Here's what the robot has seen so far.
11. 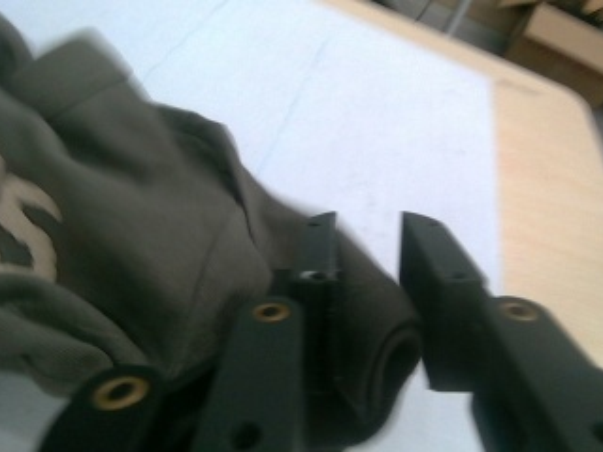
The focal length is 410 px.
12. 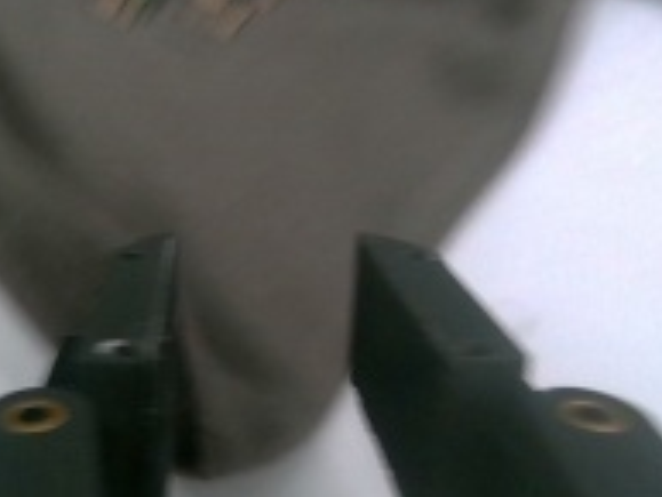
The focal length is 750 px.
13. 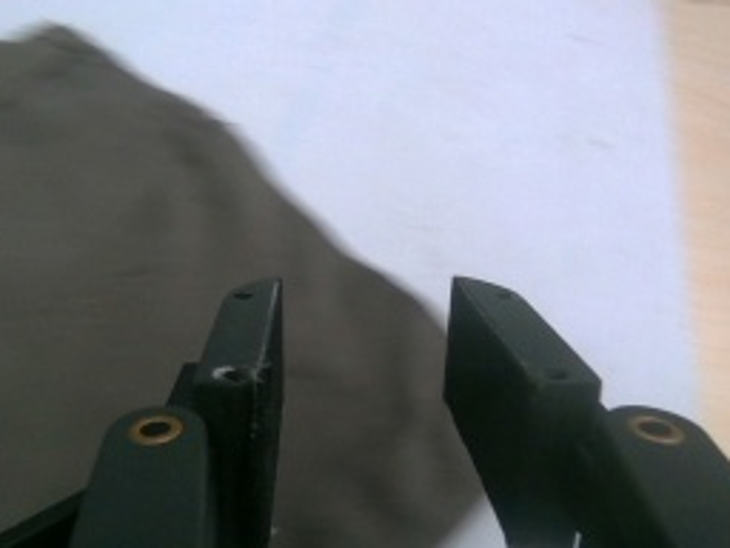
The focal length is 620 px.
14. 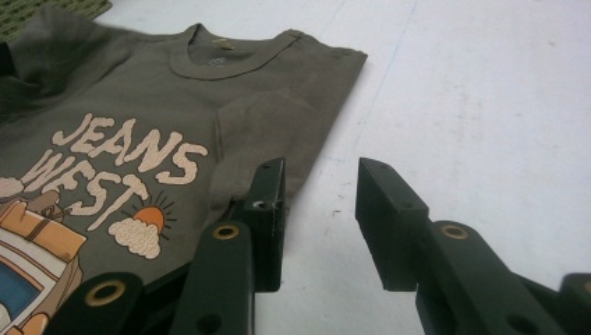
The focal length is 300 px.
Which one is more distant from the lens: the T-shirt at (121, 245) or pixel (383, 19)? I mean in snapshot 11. pixel (383, 19)
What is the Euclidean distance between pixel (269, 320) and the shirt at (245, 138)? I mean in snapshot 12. approx. 5.3 centimetres
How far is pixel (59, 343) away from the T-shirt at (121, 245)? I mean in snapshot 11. approx. 2.9 centimetres
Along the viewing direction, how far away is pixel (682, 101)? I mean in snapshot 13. approx. 27.0 centimetres
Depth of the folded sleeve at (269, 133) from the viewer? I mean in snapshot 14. approx. 20.0 centimetres
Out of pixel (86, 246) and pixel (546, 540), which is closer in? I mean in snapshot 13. pixel (546, 540)
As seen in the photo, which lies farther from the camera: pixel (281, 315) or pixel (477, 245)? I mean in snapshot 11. pixel (477, 245)
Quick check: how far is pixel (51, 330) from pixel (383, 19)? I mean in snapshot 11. approx. 32.9 centimetres
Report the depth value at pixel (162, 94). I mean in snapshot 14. approx. 26.8 centimetres
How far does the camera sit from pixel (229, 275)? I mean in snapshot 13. approx. 16.8 centimetres
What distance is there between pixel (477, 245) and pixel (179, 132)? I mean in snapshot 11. approx. 14.8 centimetres
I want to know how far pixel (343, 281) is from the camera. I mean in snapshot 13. approx. 17.0 centimetres
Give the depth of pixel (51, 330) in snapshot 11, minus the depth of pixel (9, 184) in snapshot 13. -8.0 centimetres
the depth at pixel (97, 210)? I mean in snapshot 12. approx. 14.5 centimetres
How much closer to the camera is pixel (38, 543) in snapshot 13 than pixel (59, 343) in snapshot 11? 3.7 centimetres
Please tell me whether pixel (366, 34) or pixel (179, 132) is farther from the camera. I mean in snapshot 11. pixel (366, 34)
